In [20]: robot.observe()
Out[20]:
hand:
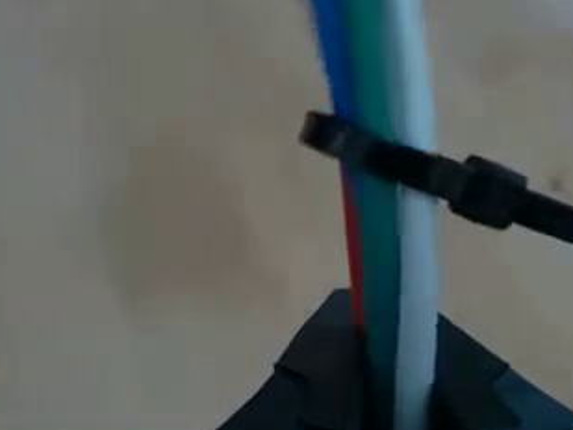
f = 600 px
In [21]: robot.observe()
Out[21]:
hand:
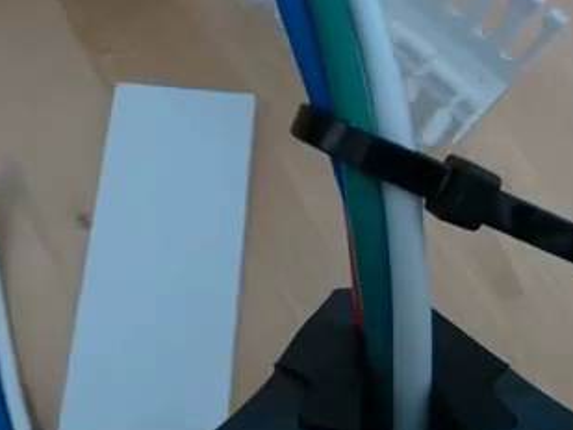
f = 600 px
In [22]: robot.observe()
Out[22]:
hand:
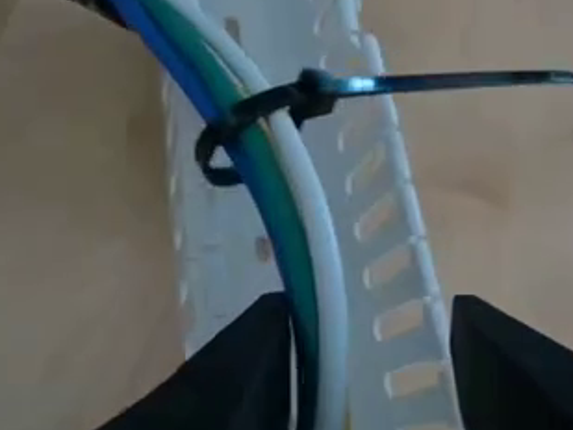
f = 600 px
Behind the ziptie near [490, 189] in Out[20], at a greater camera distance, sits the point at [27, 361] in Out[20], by 102 mm.
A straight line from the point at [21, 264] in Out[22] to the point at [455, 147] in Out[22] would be 147 mm long.
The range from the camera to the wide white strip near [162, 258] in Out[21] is 220 mm.
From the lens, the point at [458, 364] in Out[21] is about 74 mm away.
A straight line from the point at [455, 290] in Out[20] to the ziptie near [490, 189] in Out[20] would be 119 mm long.
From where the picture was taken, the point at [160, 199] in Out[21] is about 227 mm away.
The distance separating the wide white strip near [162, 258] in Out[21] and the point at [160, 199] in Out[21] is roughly 23 mm.
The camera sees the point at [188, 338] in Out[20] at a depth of 185 mm.
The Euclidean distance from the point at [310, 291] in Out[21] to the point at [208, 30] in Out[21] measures 119 mm.
